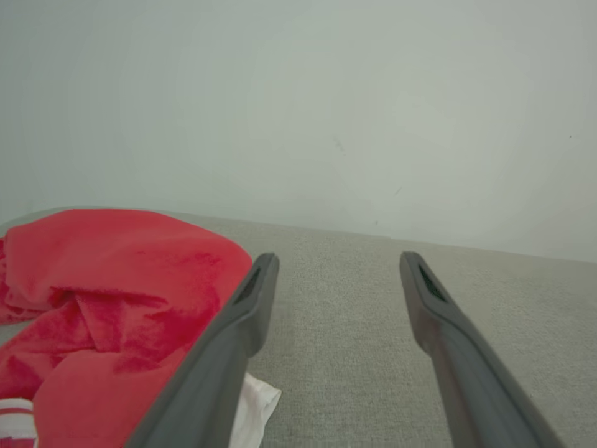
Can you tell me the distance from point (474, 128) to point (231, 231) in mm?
566

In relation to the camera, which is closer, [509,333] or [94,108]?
[509,333]

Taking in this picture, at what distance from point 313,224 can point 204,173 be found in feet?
0.856

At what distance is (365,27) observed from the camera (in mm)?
538

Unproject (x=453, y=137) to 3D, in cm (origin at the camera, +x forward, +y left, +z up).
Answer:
(63.8, -33.9, 19.0)

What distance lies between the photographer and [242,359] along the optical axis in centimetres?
7.5

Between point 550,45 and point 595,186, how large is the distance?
1.334 feet

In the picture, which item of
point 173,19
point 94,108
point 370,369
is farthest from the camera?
point 94,108

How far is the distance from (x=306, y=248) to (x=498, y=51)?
0.571 m

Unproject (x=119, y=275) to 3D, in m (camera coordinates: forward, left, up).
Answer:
(0.195, 0.108, -0.031)

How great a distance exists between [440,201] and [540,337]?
47.7 cm

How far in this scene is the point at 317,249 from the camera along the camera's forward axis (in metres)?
0.377

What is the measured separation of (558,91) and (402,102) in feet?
1.174

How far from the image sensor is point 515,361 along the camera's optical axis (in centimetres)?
24.4

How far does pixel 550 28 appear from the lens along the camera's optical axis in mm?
541

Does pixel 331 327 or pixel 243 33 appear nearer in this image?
pixel 331 327

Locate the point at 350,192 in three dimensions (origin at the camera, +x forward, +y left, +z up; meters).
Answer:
(0.690, -0.117, 0.071)

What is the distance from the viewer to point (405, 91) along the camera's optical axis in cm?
59.1

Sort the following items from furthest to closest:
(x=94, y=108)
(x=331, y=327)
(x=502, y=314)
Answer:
(x=94, y=108) → (x=502, y=314) → (x=331, y=327)

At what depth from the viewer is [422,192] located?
0.697 meters

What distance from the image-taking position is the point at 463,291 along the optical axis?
0.331 metres

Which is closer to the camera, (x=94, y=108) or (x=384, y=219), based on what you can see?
(x=94, y=108)

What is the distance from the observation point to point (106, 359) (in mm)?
144
